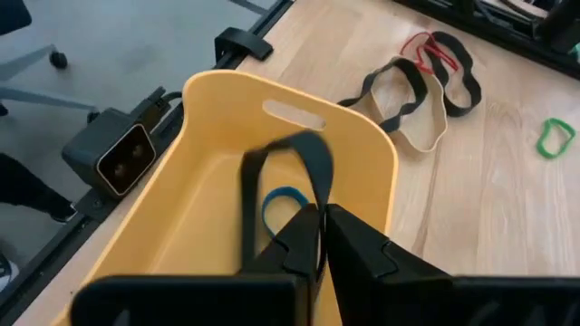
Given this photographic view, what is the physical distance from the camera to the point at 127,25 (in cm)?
141.0

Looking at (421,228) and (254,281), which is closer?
(254,281)

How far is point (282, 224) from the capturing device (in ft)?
0.735

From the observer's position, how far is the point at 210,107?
0.195m

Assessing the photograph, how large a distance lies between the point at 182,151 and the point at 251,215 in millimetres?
69

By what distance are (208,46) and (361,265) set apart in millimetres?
1564

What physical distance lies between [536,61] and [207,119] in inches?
19.05

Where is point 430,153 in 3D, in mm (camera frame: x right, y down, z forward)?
(140, -11, 295)

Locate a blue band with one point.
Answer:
(285, 193)

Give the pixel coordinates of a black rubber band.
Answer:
(283,154)

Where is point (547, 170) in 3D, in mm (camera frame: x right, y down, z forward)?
(278, 7, 315)

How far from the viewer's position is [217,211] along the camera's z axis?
0.218 meters

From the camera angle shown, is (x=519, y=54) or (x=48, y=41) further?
(x=48, y=41)

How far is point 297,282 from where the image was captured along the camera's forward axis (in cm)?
3.5

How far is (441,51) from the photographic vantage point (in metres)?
0.384

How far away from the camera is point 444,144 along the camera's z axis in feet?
1.002

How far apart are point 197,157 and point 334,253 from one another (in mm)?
151

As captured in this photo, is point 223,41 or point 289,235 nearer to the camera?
point 289,235

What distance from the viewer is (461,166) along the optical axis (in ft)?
0.966
